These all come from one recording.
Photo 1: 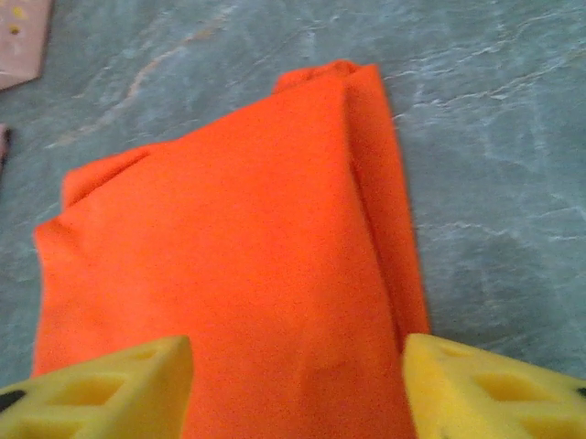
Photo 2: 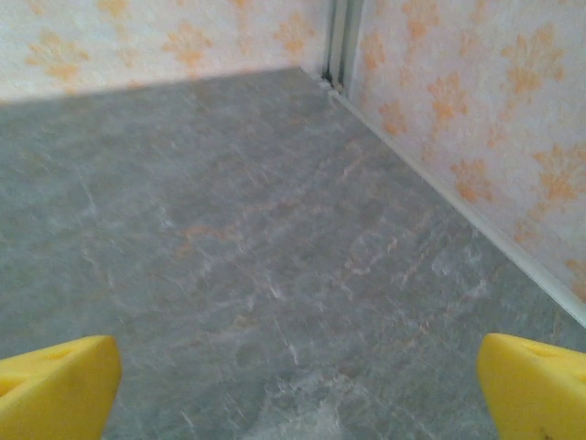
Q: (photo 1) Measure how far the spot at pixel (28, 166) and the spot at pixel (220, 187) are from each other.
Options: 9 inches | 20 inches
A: 9 inches
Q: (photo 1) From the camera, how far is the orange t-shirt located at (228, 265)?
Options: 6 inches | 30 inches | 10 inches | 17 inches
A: 6 inches
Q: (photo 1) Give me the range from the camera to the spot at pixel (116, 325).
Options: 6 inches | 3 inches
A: 6 inches
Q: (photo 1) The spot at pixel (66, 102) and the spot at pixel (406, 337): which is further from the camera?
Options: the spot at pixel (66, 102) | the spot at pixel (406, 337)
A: the spot at pixel (66, 102)
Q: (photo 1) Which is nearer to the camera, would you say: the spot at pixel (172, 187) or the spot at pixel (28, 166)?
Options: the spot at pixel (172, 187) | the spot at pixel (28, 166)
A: the spot at pixel (172, 187)
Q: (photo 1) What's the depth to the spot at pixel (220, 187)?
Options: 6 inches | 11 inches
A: 6 inches
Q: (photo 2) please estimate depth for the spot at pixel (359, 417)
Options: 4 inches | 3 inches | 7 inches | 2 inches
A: 7 inches
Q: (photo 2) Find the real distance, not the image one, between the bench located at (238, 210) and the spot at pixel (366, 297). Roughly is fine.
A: 5 inches.
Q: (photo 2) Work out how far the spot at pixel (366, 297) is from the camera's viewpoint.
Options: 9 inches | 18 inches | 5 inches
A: 9 inches
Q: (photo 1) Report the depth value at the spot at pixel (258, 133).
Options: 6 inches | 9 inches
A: 6 inches
